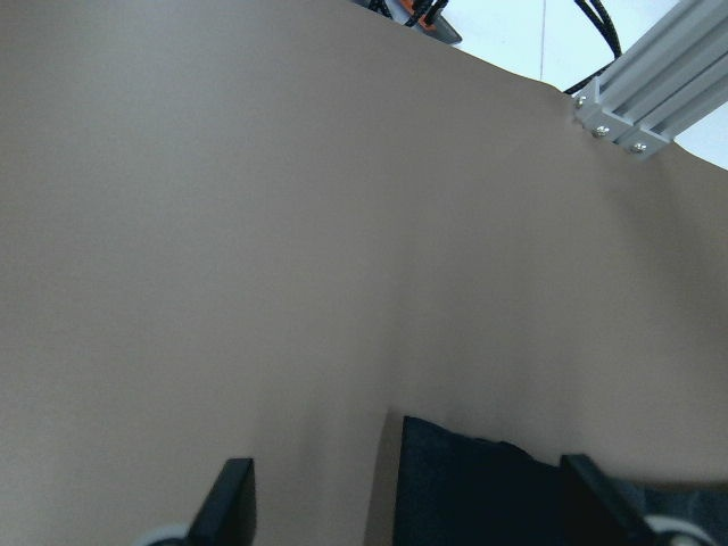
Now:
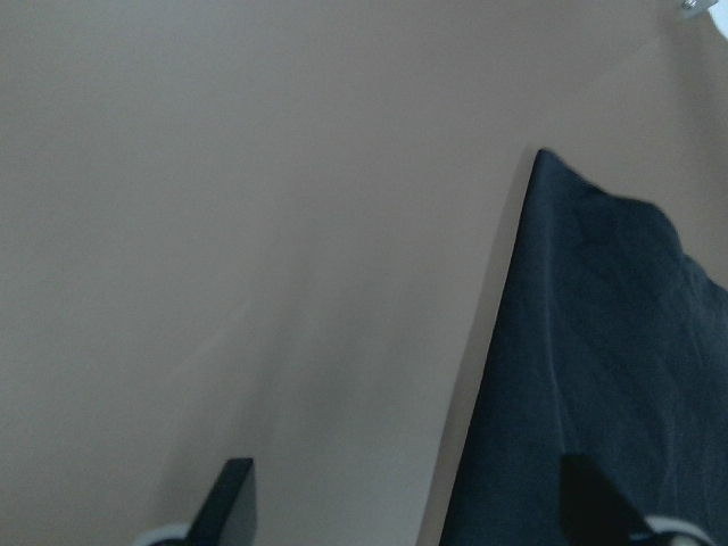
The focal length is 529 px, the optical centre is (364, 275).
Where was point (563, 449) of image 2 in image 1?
out of view
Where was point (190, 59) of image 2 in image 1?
[69, 231]
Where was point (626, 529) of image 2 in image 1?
on the gripper
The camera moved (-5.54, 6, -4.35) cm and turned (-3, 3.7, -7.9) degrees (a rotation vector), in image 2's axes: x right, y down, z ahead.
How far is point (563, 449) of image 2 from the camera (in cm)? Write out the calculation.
In image 1: out of view, so can't triangulate
Estimated depth ≈ 29.0 cm
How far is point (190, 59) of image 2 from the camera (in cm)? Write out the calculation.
In image 1: (69, 231)
Lens distortion: small
Without the rotation = (69, 231) rotated by (3, -3.7, 7.9) degrees = (31, 156)
Disparity in x = 31 − 190 = -159 px
Pixels from centre = 31 − 364 = -333 px
Depth = (focal length × move right − pixels from centre × move ahead) / disparity = (529 × (-5.54) − (-333) × (-4.35)) / (-159) = (-2930.66 − 1448.55) / (-159) = -4379.21 / (-159) = 27.5 cm
